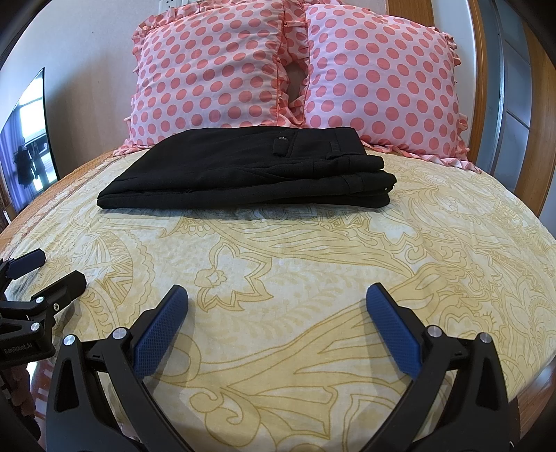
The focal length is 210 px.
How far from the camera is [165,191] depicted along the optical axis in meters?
0.186

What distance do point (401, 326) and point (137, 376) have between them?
103mm

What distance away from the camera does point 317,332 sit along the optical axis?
9.8 cm

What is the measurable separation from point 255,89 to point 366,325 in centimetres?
46.7

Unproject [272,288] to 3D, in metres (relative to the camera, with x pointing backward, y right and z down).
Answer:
(-0.122, -0.003, 0.036)

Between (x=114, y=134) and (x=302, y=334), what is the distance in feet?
2.905

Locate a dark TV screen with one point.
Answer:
[27,138]

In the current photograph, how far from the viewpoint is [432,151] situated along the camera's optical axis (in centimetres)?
35.2

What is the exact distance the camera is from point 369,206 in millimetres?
190

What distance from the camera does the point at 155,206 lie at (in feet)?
0.618

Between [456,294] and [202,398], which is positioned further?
[456,294]

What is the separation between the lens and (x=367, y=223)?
0.564 feet

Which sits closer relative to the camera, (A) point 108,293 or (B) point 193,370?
(B) point 193,370

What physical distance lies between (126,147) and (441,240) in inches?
29.11

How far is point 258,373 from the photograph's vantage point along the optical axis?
0.264 feet

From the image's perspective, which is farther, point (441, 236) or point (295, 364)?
point (441, 236)

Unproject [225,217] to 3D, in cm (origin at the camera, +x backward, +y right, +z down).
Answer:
(-18.4, -4.5, -0.9)

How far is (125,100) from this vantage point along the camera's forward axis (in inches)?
19.97
